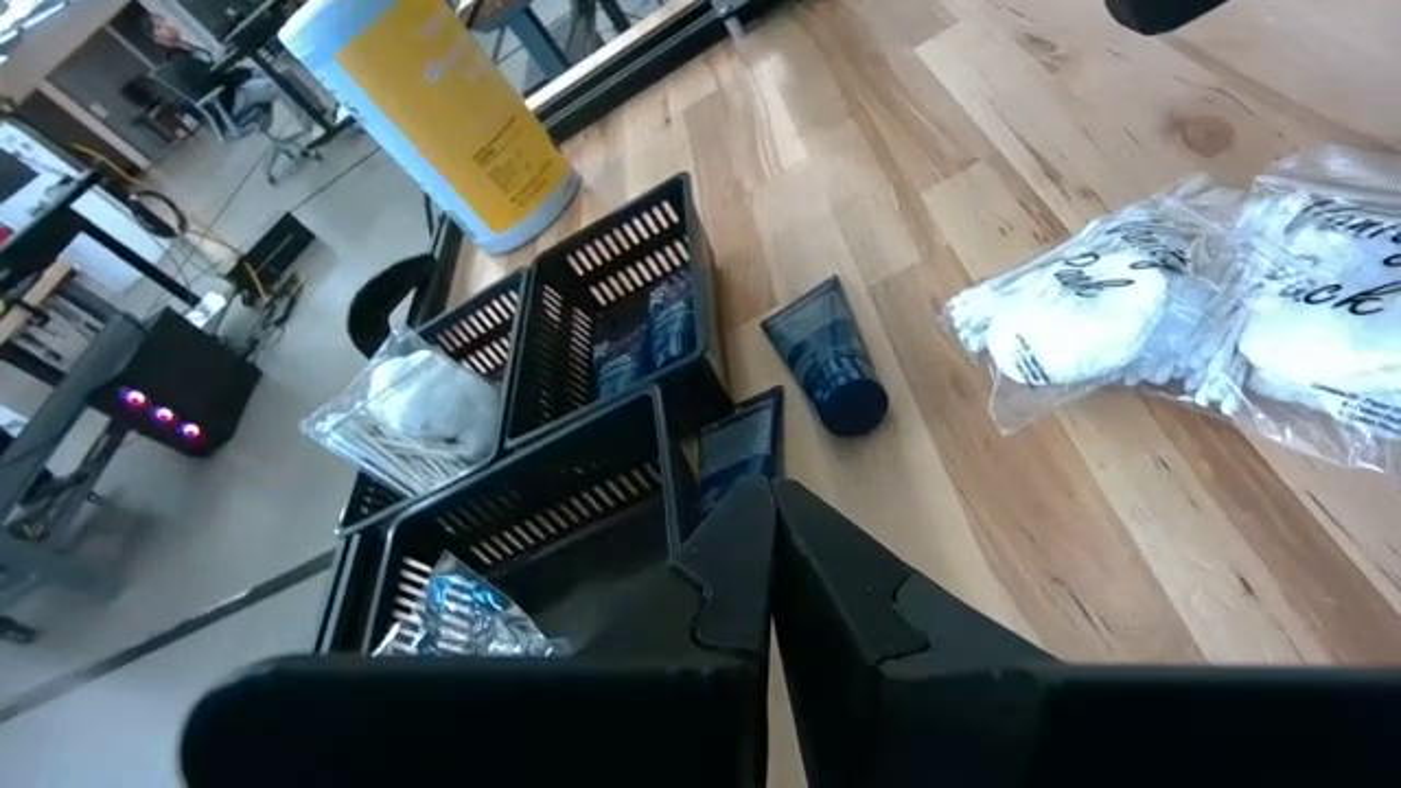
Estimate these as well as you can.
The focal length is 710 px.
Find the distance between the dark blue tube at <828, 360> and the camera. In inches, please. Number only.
11.7
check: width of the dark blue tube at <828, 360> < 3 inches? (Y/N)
Y
